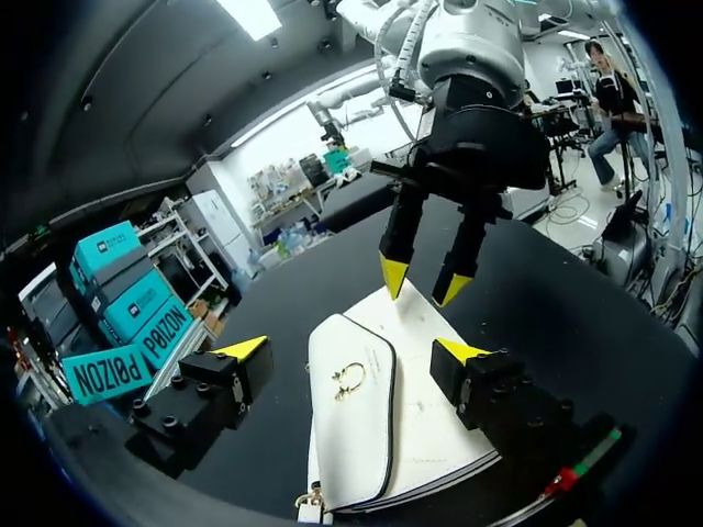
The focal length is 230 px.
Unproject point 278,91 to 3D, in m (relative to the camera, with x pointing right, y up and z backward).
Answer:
(-1.509, 3.519, -3.710)

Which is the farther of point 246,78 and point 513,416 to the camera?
point 246,78

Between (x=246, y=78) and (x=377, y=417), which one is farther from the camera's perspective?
(x=246, y=78)

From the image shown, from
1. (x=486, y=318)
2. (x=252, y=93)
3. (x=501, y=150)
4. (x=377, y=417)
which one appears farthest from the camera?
(x=252, y=93)

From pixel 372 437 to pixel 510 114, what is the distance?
0.196 metres

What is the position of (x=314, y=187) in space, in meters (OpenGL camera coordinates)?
(-0.747, 1.517, -4.562)

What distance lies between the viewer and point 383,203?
107.3 centimetres

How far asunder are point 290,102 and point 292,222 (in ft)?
8.544

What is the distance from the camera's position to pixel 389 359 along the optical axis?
0.156m

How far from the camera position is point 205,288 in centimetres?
311.5

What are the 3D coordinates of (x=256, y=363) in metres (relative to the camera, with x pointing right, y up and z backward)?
(-0.041, -0.045, -0.088)

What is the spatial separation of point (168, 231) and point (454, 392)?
4133 mm

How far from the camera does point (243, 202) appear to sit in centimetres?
486.3

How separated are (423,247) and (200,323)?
38.45 inches

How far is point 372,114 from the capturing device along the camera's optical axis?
1948 millimetres

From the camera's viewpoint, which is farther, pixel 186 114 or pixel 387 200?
pixel 186 114

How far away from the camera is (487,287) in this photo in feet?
0.778

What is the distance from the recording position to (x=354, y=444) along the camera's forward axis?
0.357 feet

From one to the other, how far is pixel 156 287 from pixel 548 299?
3.926ft

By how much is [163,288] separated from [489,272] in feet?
3.762

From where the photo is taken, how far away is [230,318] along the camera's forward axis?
583mm

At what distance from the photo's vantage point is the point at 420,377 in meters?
0.134

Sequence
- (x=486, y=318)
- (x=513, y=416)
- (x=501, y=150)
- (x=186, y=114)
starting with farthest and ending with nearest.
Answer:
(x=186, y=114)
(x=486, y=318)
(x=501, y=150)
(x=513, y=416)
